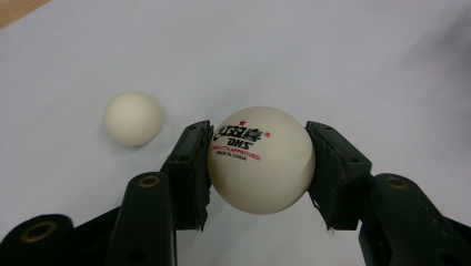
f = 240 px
Operator: Pretend the robot grabs the plain ball @ x=133, y=118 and brings it to the printed ball @ x=261, y=161. Does the gripper carry it left or right in the frame?
Robot: right
Operator: The printed ball @ x=261, y=161 is the goal: which vertical direction on screen gets the plain ball @ x=133, y=118 there?
Robot: down
Operator: i need to know: does the printed ball @ x=261, y=161 go farther from the camera or closer to the camera when it's moved to the plain ball @ x=133, y=118?
Robot: farther
Operator: Is the plain ball @ x=133, y=118 less than 0.67 in wide from edge to edge? (Y/N)
Robot: N
